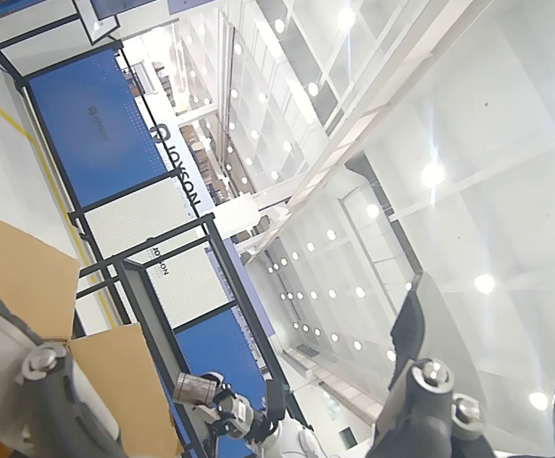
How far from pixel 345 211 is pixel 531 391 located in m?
3.650

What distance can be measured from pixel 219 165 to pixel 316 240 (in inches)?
87.91

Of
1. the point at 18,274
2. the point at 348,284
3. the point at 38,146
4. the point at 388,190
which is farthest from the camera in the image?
the point at 348,284

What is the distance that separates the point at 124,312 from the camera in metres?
3.052

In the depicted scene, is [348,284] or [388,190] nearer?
[388,190]

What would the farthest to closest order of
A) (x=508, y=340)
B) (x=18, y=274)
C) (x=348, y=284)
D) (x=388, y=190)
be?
(x=348, y=284), (x=388, y=190), (x=508, y=340), (x=18, y=274)

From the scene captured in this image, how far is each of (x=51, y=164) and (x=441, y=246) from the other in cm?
498.5

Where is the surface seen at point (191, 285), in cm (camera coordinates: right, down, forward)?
(-81.0, 52.9, 320.3)

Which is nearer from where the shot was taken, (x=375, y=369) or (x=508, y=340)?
(x=508, y=340)

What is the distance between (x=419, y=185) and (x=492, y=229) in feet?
3.736

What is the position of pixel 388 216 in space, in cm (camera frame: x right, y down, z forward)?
(176.1, -19.3, 571.7)

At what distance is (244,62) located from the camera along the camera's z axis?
5.687 m

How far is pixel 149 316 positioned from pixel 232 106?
5.508 meters

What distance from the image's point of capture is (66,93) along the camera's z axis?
3271 millimetres

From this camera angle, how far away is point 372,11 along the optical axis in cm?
485.3

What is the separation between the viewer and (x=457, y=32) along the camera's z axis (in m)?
4.828

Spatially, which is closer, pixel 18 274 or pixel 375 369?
pixel 18 274

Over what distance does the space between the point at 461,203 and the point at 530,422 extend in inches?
115.09

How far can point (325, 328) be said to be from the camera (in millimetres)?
6528

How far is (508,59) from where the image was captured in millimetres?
4482

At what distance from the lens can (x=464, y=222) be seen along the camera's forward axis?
482.2cm

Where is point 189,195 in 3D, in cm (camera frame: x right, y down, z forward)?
(-88.9, -34.0, 349.2)

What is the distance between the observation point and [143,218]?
3276 mm
